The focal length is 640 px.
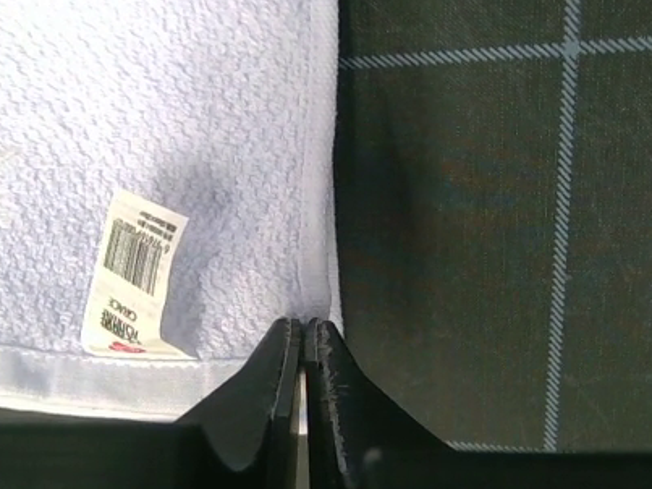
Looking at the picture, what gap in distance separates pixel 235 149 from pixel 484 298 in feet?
0.256

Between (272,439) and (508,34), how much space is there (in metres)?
0.116

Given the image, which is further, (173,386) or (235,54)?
(173,386)

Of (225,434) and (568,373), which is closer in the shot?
(225,434)

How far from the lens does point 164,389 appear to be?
0.640 feet

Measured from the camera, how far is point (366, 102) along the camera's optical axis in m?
0.165

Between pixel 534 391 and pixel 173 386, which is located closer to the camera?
pixel 534 391

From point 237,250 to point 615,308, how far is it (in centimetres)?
10.2

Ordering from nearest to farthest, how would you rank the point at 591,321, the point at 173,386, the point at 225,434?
the point at 225,434 < the point at 591,321 < the point at 173,386

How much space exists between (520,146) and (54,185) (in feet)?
0.424

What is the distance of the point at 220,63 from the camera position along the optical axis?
16.6 centimetres

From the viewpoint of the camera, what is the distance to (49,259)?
189 mm

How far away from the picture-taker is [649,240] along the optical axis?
0.156 metres

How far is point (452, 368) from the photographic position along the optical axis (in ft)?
0.583

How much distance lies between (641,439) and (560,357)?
1.24 inches

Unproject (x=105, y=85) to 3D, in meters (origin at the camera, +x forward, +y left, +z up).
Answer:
(0.173, 0.060, 0.043)

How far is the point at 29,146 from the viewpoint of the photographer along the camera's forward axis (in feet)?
0.592

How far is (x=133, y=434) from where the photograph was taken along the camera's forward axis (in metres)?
0.034

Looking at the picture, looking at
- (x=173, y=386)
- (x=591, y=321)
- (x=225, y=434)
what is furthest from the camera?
(x=173, y=386)

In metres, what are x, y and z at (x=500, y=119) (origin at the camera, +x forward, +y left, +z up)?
(0.158, -0.043, 0.031)

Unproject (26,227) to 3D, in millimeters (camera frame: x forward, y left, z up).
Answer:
(187, 89, 5)

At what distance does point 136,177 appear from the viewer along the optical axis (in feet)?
0.582

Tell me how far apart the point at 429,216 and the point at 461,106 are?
29 mm
